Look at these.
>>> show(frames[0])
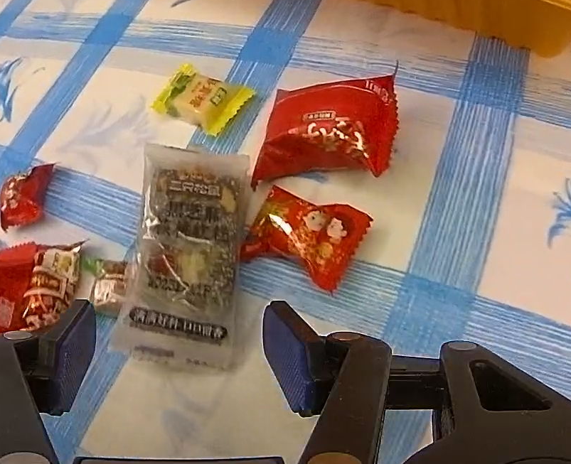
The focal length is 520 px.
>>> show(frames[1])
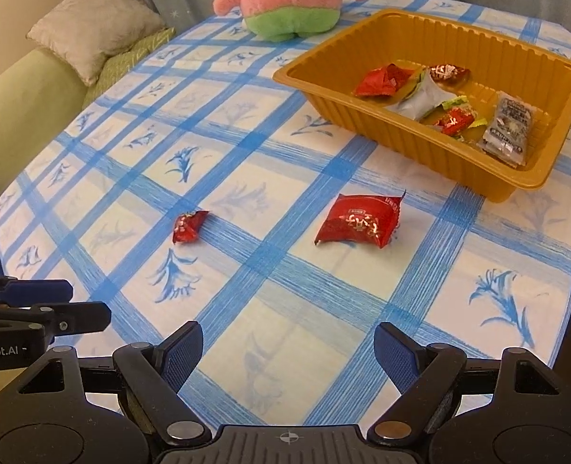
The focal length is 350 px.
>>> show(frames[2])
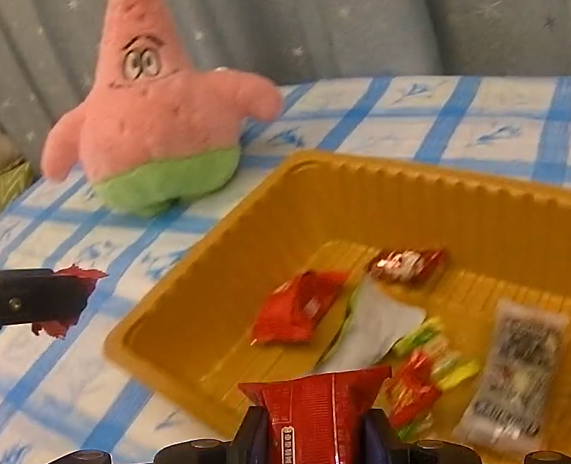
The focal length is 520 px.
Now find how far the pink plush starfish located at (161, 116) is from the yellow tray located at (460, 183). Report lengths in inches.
11.1

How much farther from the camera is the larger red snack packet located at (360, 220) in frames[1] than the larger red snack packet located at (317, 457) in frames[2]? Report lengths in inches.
5.0

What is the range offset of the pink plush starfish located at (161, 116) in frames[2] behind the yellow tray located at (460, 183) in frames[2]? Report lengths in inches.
6.2

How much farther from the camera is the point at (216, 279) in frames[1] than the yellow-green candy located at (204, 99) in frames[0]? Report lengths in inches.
1.6

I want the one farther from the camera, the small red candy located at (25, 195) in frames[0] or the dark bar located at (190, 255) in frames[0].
small red candy

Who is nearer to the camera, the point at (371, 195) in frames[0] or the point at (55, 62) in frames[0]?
point at (371, 195) in frames[0]

